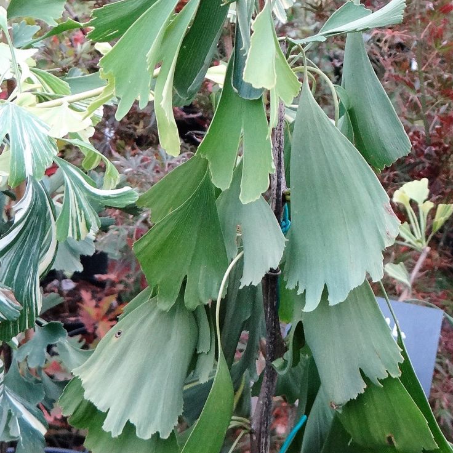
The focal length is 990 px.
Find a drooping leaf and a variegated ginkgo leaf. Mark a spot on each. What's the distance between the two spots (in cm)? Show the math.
Drooping leaf: at (208, 7), depth ~ 41.4 cm
Variegated ginkgo leaf: at (24, 255), depth ~ 48.7 cm
Offset across the image ~ 14.7 cm
Depth offset = 48.7 - 41.4 = 7.3 cm
Straight-line distance = sqrt(offset across the image**2 + depth offset**2) = sqrt(14.7**2 + 7.3**2) = 16.4 cm
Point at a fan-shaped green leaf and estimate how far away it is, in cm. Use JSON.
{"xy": [329, 224], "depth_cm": 41.4}
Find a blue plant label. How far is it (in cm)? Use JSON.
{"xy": [417, 335], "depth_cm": 54.0}
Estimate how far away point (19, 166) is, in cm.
42.3
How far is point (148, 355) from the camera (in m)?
0.431
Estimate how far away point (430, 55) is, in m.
0.739
